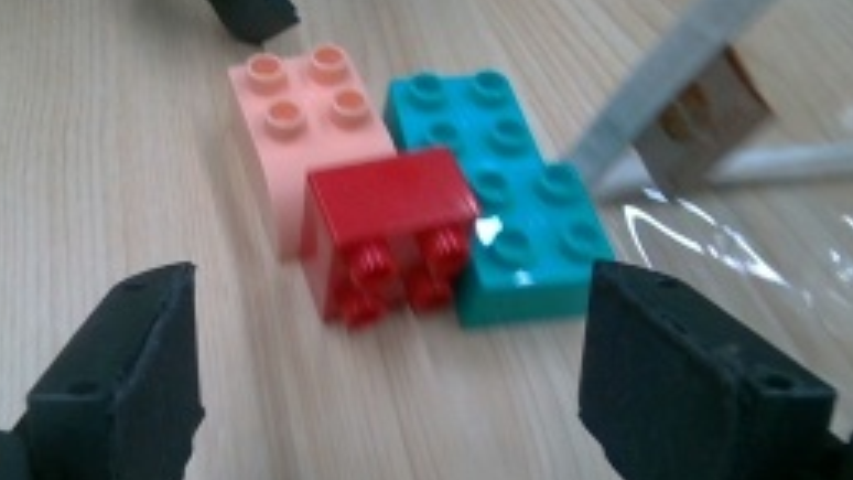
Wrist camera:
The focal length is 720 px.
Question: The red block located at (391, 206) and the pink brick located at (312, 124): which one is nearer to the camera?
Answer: red block

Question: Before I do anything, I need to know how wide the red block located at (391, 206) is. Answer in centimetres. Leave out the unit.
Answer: 3.7

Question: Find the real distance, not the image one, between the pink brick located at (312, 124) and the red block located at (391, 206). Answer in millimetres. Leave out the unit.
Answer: 39

